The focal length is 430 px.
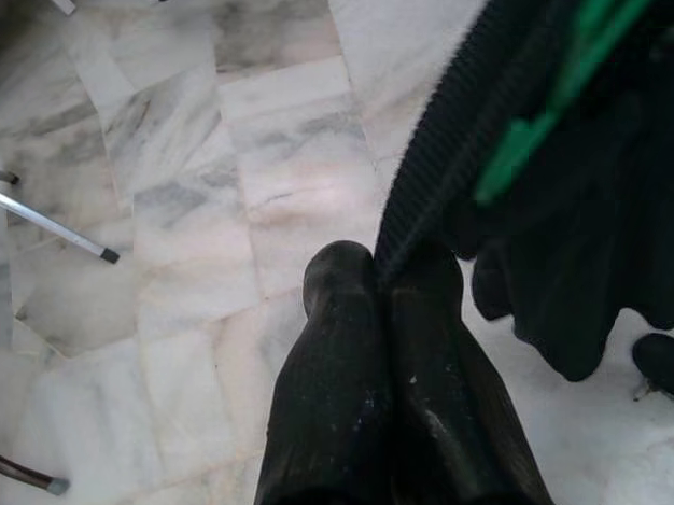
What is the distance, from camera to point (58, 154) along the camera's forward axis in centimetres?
104.7

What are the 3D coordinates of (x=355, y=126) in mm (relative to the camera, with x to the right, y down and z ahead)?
(36, -244, 843)

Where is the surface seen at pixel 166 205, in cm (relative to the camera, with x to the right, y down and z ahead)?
(-35.5, -9.8, 90.1)

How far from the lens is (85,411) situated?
2.602 feet

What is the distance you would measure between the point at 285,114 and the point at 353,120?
149 millimetres

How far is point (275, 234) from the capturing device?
81.1 centimetres

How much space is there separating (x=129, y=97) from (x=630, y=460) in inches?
47.16

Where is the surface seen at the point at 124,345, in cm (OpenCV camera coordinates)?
(-40.1, 17.5, 81.4)

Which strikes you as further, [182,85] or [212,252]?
[182,85]

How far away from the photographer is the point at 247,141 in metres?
0.901

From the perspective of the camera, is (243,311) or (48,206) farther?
(48,206)

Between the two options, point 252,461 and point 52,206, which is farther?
point 52,206

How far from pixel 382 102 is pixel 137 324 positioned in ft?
2.086

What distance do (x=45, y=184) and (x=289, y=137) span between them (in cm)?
61.4

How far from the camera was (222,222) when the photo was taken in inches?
33.47

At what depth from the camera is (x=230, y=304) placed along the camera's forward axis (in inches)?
30.96

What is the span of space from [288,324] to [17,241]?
2.269 feet

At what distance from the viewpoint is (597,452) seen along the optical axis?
55.7 centimetres

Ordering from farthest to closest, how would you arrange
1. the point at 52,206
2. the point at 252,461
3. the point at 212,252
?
the point at 52,206
the point at 212,252
the point at 252,461

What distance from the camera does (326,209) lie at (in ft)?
2.624

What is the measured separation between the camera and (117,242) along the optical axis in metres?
0.900

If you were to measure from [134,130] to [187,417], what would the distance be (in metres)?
0.660

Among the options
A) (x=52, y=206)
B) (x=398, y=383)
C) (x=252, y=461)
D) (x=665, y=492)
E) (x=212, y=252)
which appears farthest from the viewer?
(x=52, y=206)
